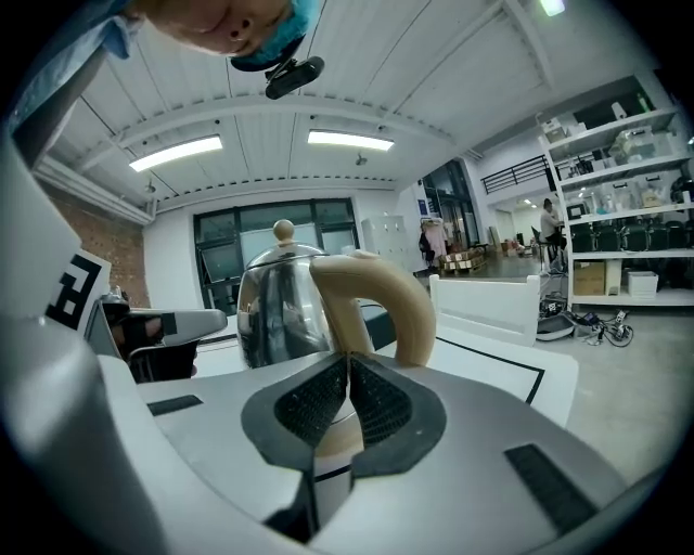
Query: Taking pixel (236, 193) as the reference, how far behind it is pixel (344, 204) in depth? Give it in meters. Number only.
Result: 1.26
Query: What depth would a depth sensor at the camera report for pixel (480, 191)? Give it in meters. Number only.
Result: 5.22
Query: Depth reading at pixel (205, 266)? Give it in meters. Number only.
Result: 2.69
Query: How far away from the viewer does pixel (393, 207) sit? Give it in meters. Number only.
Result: 3.90
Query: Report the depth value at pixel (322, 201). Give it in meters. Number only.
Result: 3.66
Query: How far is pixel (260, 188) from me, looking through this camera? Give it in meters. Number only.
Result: 2.76
